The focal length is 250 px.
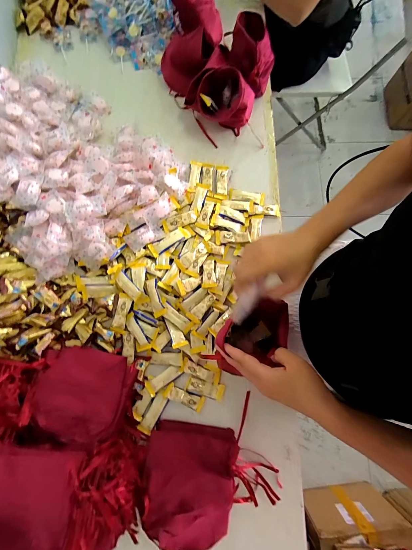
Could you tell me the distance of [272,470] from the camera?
492 millimetres

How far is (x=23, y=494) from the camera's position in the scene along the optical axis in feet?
1.20

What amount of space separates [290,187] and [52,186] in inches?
50.05

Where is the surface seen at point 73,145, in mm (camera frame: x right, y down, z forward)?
(-307, -301, 589)

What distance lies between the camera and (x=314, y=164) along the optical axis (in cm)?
141.0

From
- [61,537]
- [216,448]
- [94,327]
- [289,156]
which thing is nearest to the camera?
[61,537]

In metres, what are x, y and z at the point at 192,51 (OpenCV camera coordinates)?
(-0.030, -0.510, 0.573)

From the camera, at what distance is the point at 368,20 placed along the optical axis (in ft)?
5.03

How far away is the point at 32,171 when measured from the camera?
553 millimetres

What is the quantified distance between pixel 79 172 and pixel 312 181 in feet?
4.22

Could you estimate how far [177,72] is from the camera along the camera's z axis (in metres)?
0.62

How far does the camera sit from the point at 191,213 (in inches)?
22.00

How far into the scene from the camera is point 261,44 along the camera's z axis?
1.811ft

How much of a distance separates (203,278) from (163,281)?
0.279ft

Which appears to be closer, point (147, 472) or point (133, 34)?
point (147, 472)

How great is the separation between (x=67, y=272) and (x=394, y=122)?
181.5 centimetres

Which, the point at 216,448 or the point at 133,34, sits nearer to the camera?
the point at 216,448

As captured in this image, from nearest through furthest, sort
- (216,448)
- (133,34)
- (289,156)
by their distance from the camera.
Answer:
1. (216,448)
2. (133,34)
3. (289,156)

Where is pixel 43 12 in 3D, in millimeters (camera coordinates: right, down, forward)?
(-436, -703, 677)

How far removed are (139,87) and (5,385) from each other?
76.3 centimetres

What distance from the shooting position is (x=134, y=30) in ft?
2.15

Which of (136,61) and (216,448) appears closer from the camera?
(216,448)

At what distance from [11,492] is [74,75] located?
2.924ft
